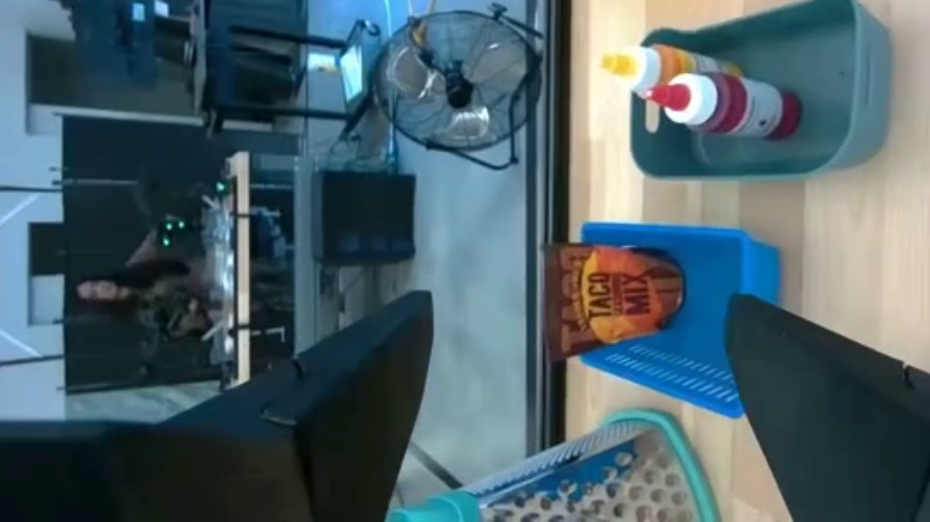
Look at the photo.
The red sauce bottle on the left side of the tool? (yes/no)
No
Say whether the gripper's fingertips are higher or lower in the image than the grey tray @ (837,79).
Lower
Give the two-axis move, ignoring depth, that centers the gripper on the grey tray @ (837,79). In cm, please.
17.7 right, 2.3 up
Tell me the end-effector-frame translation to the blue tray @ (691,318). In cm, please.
11.6 right, 15.9 down, 27.6 forward
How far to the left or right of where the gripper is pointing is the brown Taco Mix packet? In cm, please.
5.4 right
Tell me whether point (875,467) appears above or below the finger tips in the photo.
Below
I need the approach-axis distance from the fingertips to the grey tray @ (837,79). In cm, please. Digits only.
24.5
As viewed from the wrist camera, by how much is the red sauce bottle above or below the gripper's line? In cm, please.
1.1 up
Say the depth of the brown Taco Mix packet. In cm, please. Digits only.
40.1
